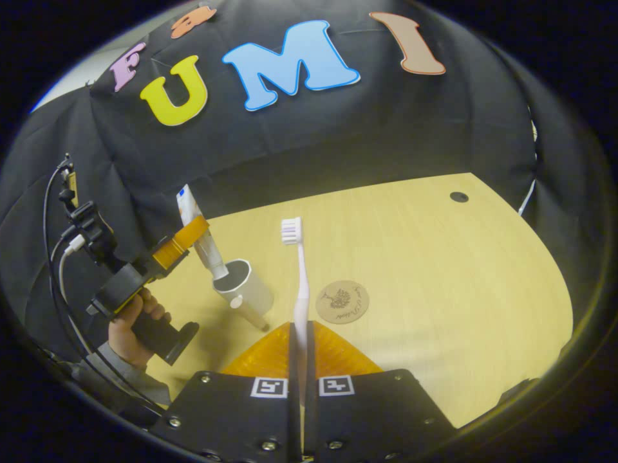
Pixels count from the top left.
the spot at 358,335 camera distance (centimetres) = 27
range the spot at 257,160 to the spot at 408,242 (centimetres) = 52
distance camera to the spot at 430,361 (centimetres) = 20
real distance the spot at 421,103 to the spot at 430,361 (centimetres) = 65
estimated 3D distance, the spot at 358,335 to the spot at 317,210 (centimetres) = 41
